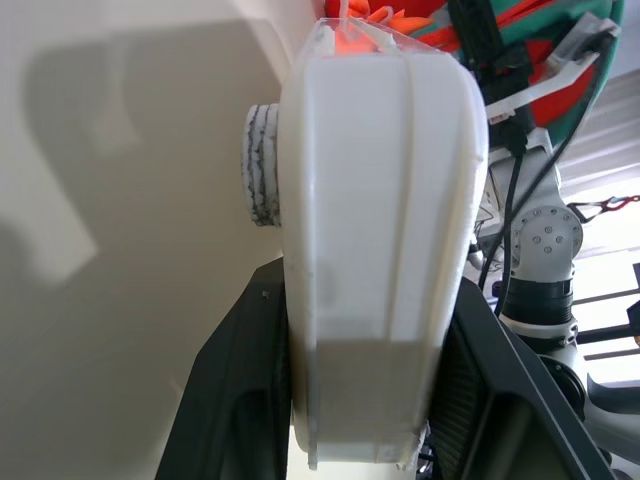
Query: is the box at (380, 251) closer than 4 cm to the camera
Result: No
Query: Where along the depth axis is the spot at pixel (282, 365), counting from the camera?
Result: 6.1 cm
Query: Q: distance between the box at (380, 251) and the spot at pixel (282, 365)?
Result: 2.3 cm
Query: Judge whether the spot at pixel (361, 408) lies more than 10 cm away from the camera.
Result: No
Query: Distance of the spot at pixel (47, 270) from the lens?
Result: 7.4 cm
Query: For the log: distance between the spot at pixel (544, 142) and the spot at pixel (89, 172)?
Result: 29.6 cm
